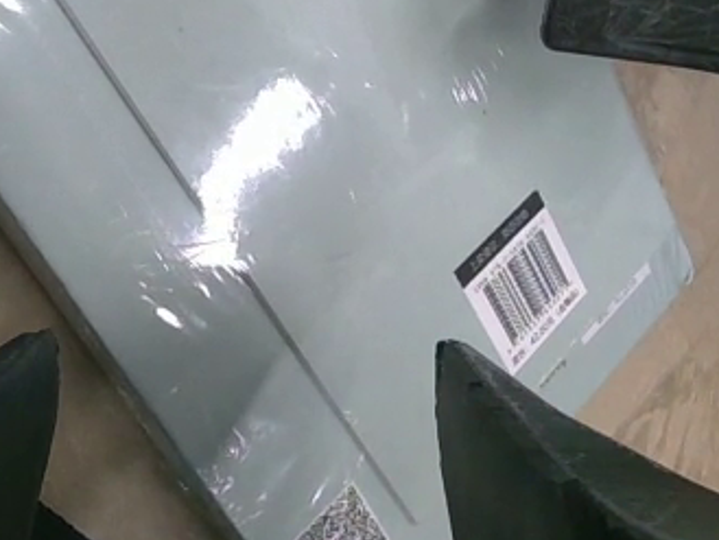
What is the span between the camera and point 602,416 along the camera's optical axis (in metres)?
0.28

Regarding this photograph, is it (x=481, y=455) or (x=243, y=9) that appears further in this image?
(x=243, y=9)

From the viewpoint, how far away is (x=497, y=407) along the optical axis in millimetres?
112

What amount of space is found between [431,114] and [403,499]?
87mm

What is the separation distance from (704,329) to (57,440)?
0.23 meters

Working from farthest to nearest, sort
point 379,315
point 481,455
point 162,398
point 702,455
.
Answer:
point 702,455, point 379,315, point 162,398, point 481,455

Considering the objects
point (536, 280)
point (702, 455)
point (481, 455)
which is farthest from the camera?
point (702, 455)

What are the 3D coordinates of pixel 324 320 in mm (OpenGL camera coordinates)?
(-8, -10, -179)

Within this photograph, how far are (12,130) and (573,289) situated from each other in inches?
5.66

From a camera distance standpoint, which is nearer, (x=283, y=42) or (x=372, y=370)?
(x=283, y=42)

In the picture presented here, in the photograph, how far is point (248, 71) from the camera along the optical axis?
16.4 centimetres

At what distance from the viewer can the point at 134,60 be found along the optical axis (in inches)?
5.93

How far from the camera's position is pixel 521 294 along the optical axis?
21.3 centimetres

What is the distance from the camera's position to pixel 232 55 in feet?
0.53

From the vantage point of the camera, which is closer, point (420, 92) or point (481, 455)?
point (481, 455)

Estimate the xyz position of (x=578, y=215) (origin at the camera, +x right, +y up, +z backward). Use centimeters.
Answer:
(5.5, 1.4, -22.2)

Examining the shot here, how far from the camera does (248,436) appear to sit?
0.17 metres

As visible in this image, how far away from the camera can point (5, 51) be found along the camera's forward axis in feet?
0.45

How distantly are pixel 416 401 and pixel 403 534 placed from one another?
3.1cm

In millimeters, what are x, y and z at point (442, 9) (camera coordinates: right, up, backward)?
(19, 59, -191)

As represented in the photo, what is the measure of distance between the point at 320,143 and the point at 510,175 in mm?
55

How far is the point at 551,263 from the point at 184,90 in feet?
0.35

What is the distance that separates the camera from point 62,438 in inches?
6.80
